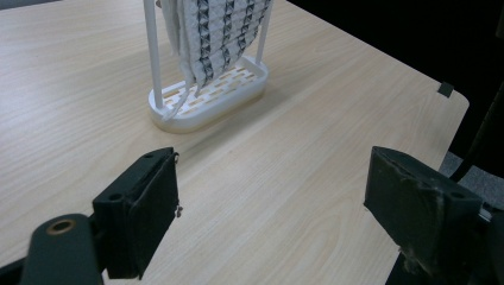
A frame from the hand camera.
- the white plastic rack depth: 346 mm
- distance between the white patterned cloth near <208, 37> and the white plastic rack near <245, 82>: 130 mm
